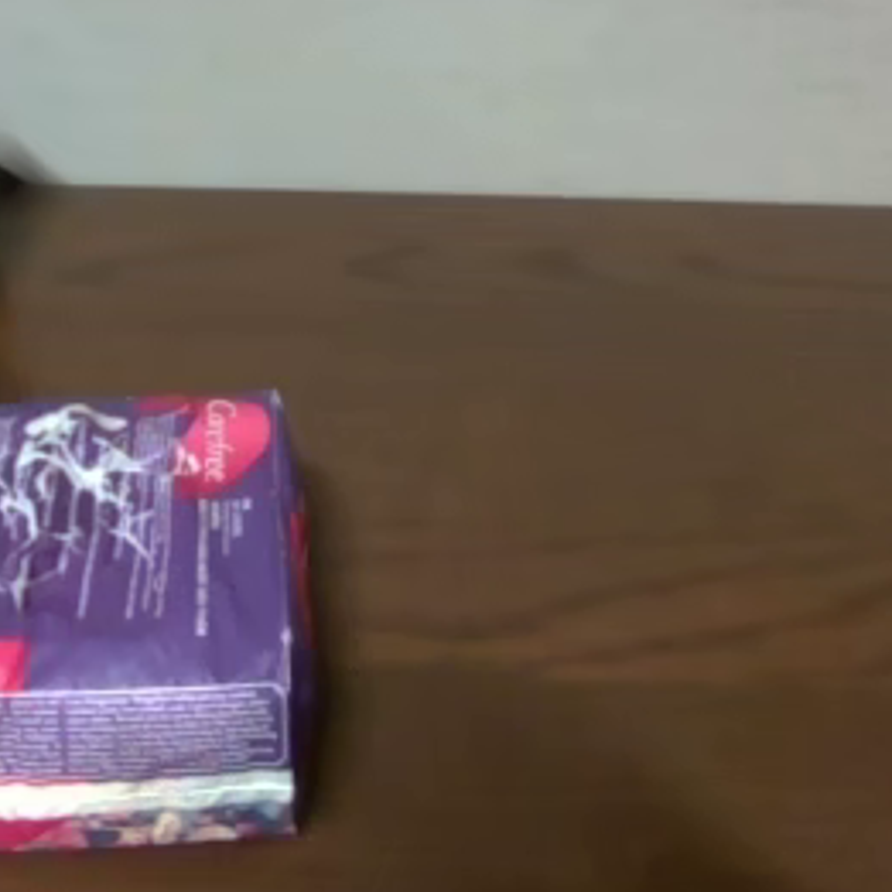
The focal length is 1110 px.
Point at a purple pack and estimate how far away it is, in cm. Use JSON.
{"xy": [52, 692], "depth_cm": 24.2}
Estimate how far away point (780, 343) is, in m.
0.473
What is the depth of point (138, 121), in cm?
58.9
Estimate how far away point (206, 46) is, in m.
0.567
